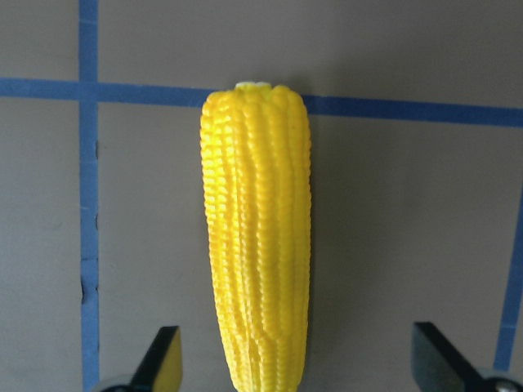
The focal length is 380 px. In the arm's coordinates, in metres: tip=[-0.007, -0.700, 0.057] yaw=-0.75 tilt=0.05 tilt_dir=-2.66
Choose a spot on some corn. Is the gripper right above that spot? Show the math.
Corn: at (255, 134)
Where the gripper would land: (290, 315)
Offset right in the image ~ -0.015 m
Offset up in the image ~ 0.083 m
Image right, in the arm's axes = (cos(yaw), sin(yaw)) = (cos(-0.75), sin(-0.75)) = (0.732, -0.682)
Image up, in the arm's axes = (-sin(yaw), cos(yaw)) = (0.682, 0.732)
Move = offset right * image right + offset up * image up = -0.015 * (0.732, -0.682) + 0.083 * (0.682, 0.732) = (0.046, 0.071) m
Goal = tip + move = (-0.007, -0.700) + (0.046, 0.071) = (0.039, -0.629) m
Length of the move = sqrt(0.046**2 + 0.071**2) = 0.085 m
Lined up (within 0.02 m)? 0.085 >= 0.02, so no
